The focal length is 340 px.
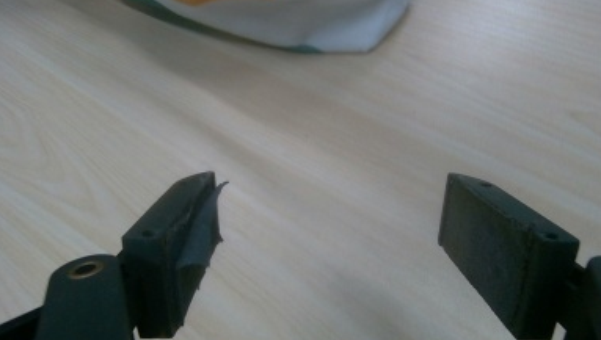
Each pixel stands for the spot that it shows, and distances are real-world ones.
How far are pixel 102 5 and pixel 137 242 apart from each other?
0.290 meters

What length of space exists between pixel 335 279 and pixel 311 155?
66 mm

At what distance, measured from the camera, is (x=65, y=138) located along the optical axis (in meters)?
0.199

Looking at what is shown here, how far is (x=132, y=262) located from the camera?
0.065m

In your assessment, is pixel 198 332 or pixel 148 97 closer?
pixel 198 332

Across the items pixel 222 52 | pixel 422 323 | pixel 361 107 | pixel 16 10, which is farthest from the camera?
pixel 16 10

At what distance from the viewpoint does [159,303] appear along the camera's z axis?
6.6cm

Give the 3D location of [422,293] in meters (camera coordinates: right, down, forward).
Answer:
(0.051, 0.051, 0.142)

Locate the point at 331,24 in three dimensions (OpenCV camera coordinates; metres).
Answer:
(0.019, -0.089, 0.206)

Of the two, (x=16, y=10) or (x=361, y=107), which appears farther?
(x=16, y=10)

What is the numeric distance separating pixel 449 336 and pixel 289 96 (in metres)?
0.147

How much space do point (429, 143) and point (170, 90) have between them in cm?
16.0

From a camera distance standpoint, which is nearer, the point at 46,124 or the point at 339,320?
the point at 339,320

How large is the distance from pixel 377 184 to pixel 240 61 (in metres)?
0.124

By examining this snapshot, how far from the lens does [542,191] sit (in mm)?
164

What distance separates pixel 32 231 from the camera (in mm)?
168

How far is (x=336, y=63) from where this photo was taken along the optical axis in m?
0.220

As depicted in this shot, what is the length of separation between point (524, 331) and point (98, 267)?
0.086 metres

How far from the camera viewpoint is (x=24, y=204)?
0.578 feet

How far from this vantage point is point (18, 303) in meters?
0.149

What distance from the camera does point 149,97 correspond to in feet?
0.700

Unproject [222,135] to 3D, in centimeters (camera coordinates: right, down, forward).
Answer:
(-4.5, -2.0, 19.3)

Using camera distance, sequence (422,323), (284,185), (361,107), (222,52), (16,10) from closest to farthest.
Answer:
(422,323), (284,185), (361,107), (222,52), (16,10)
